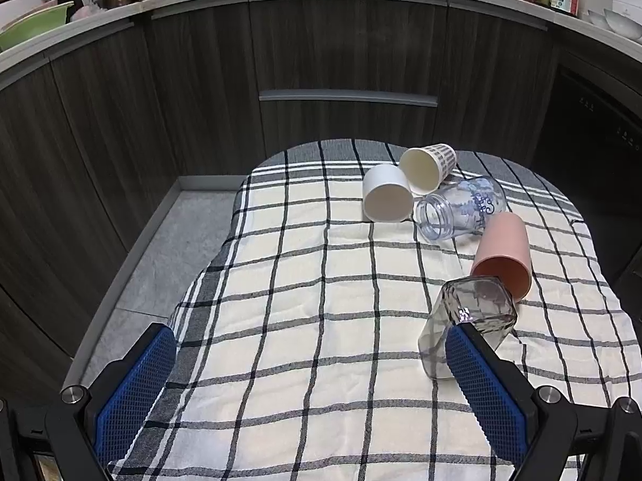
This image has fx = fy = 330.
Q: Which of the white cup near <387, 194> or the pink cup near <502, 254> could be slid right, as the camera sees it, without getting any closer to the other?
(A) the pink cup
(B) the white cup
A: (A)
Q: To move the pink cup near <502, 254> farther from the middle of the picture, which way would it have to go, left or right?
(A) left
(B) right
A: (B)
